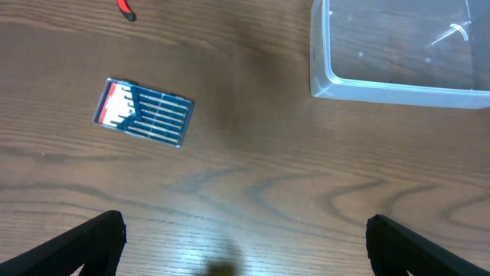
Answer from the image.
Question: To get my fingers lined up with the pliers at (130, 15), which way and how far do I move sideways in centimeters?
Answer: left by 18.1

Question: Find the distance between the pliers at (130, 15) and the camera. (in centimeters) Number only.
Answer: 38.2

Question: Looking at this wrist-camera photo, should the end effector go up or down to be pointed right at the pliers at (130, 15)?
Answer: up

